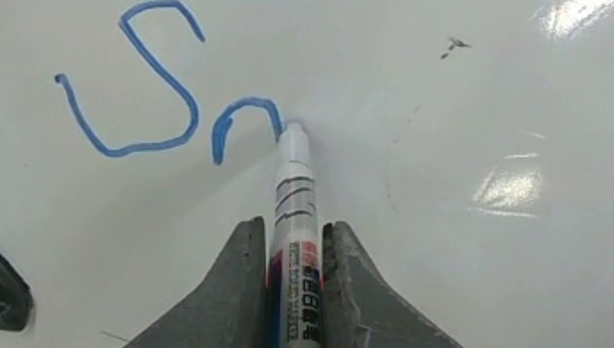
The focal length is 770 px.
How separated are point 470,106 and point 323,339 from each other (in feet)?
0.363

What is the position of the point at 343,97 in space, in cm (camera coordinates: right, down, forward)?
(1.0, -2.1, 20.8)

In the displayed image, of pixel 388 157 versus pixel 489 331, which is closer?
pixel 388 157

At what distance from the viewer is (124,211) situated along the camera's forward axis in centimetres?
22.9

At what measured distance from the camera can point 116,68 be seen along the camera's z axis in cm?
21.0

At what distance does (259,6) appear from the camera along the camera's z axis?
200 mm

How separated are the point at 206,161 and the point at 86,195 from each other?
38mm

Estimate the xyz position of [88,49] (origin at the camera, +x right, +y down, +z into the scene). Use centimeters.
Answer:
(-5.9, -3.4, 20.9)

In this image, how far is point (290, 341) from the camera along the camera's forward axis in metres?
0.110

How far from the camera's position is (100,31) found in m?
0.206

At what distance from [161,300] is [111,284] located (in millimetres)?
16

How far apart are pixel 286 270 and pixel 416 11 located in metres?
0.094

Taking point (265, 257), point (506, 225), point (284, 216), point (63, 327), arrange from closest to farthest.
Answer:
point (265, 257) < point (284, 216) < point (506, 225) < point (63, 327)

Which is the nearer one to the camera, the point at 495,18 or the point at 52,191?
the point at 495,18

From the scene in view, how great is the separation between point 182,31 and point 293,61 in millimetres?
31

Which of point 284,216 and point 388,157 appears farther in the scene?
point 388,157

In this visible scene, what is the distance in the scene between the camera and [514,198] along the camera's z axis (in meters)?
0.216

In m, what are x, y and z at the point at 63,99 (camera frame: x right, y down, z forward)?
(-0.068, -0.021, 0.215)

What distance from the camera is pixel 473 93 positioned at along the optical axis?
8.03 inches

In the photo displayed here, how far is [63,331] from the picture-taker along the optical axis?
24.8 centimetres

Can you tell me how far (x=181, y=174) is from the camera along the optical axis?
0.729ft

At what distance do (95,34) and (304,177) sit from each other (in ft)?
0.259

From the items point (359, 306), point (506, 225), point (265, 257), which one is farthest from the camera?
point (506, 225)
